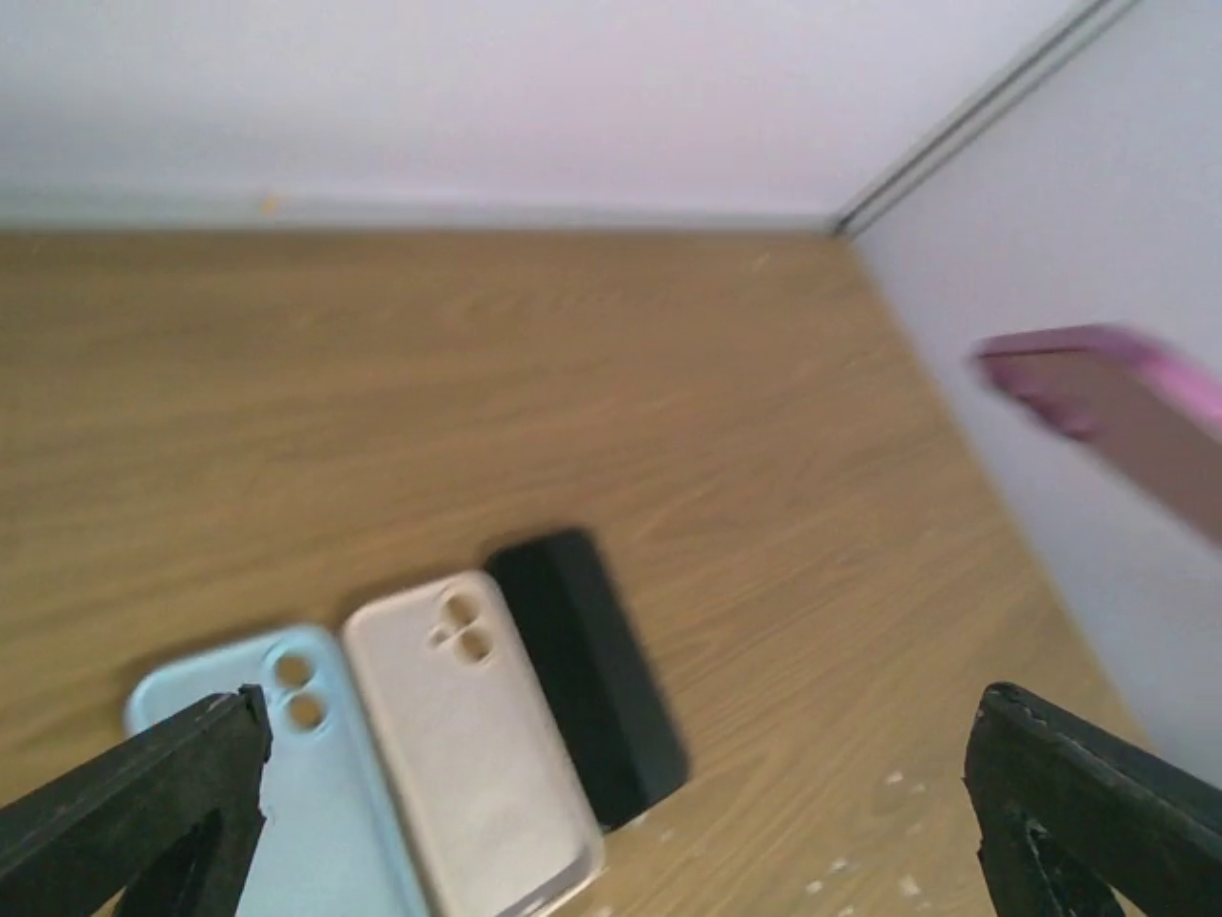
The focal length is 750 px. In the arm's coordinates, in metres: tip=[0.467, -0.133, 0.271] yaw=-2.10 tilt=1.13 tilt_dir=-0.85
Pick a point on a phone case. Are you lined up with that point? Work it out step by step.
Phone case: at (499, 816)
Going straight down, the gripper lands at: (242, 881)
Gap right in the image ≈ 0.099 m
Gap up in the image ≈ 0.029 m
Image right, in the arm's axes = (cos(yaw), sin(yaw)) = (cos(-2.10), sin(-2.10)) = (-0.505, -0.863)
Image up, in the arm's axes = (-sin(yaw), cos(yaw)) = (0.863, -0.505)
Move = gap right × image right + gap up × image up = 0.099 × (-0.505, -0.863) + 0.029 × (0.863, -0.505) = (-0.025, -0.100) m
New position = tip + move = (0.467, -0.133) + (-0.025, -0.100) = (0.442, -0.233) m
Length of the move = √((-0.025)² + (-0.100)²) = 0.103 m
Lined up (within 0.02 m)? 0.103 ≥ 0.02, so no
